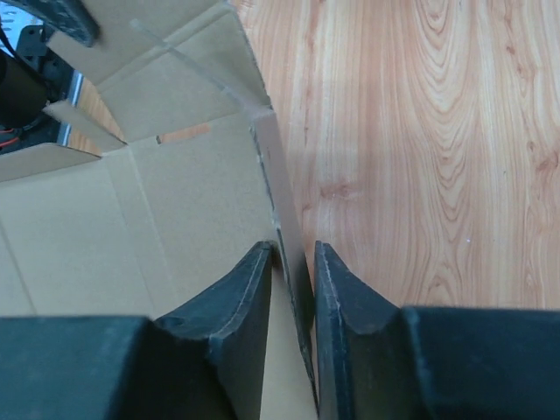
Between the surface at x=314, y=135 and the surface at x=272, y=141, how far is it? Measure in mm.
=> 230 millimetres
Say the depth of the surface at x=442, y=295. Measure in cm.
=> 30.3 centimetres
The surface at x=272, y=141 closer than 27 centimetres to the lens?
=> yes
